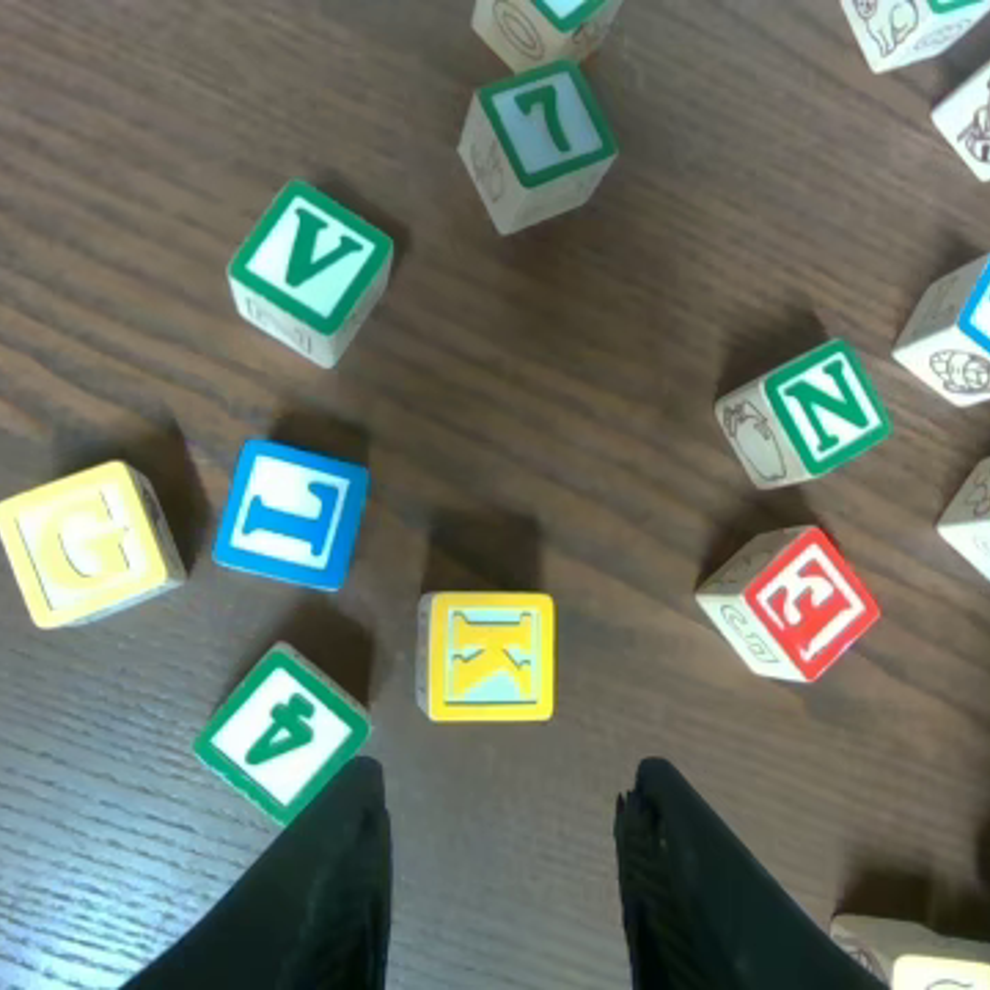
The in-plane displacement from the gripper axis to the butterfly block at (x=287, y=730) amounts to 47 millimetres left and 65 millimetres down.
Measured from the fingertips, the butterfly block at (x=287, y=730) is 119 millimetres away.
